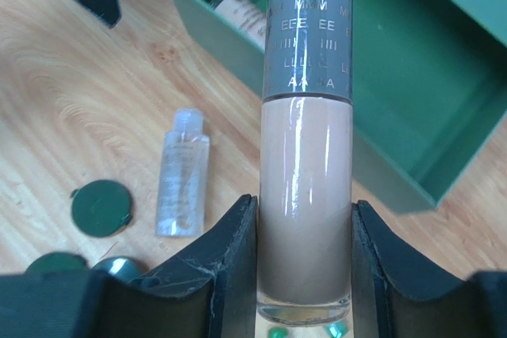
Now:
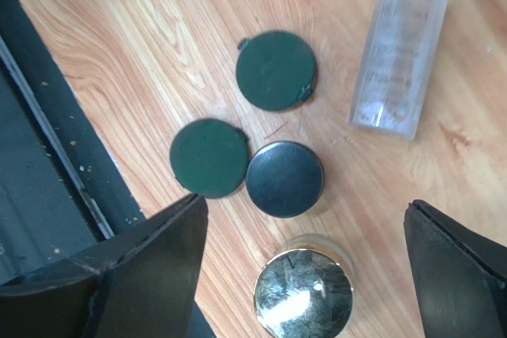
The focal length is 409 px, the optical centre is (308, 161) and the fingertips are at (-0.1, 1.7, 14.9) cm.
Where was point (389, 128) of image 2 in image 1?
[183, 233]
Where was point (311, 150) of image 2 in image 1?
[136, 259]
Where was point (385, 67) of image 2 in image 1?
[171, 195]
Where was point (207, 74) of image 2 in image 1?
[48, 219]
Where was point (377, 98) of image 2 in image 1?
[169, 216]
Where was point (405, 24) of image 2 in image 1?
[178, 166]
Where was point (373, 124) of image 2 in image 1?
[171, 233]
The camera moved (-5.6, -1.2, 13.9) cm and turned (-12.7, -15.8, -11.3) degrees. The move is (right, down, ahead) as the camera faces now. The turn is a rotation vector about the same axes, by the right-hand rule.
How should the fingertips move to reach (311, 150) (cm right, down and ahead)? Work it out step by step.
Match in image 1: (136, 259)
Lens distortion: small
With the camera's turn undone = (136, 259) rotated by (12.7, 15.8, 11.3) degrees = (254, 141)
Shift in x = 254 − 311 = -57 px
Pixels from centre = 254 − 308 = -54 px
Depth = (focal length × move right − pixels from centre × move ahead) ÷ shift = (409 × (-5.6) − (-54) × 13.9) ÷ (-57) = (-2290.4 − (-750.6)) ÷ (-57) = -1539.8 ÷ (-57) = 27.0 cm
Right of the camera = (x − centre x) × depth ÷ focal length = (311 − 308) × 27.0 ÷ 409 = 0.2 cm
Down from the camera = (y − centre y) × depth ÷ focal length = (150 − 161) × 27.0 ÷ 409 = -0.7 cm
Offset = (right, down, depth) − fingertips = (0.2, -0.7, 27.0) − (-0.1, 1.7, 14.9) = (0.3, -2.4, 12.1) cm
Would closing now pinch that exact spot? no
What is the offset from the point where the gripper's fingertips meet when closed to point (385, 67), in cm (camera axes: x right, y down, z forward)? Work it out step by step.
Match in image 1: (171, 195)
Lens distortion: small
With the camera's turn undone = (171, 195) rotated by (12.7, 15.8, 11.3) degrees = (292, 89)
Shift in x = 292 − 385 = -93 px
Pixels from centre = 292 − 308 = -16 px
Depth = (focal length × move right − pixels from centre × move ahead) ÷ shift = (409 × (-5.6) − (-16) × 13.9) ÷ (-93) = (-2290.4 − (-222.4)) ÷ (-93) = -2068 ÷ (-93) = 22.2 cm
Right of the camera = (x − centre x) × depth ÷ focal length = (385 − 308) × 22.2 ÷ 409 = 4.2 cm
Down from the camera = (y − centre y) × depth ÷ focal length = (67 − 161) × 22.2 ÷ 409 = -5.1 cm
Offset = (right, down, depth) − fingertips = (4.2, -5.1, 22.2) − (-0.1, 1.7, 14.9) = (4.3, -6.8, 7.3) cm
Would closing now pinch that exact spot? no
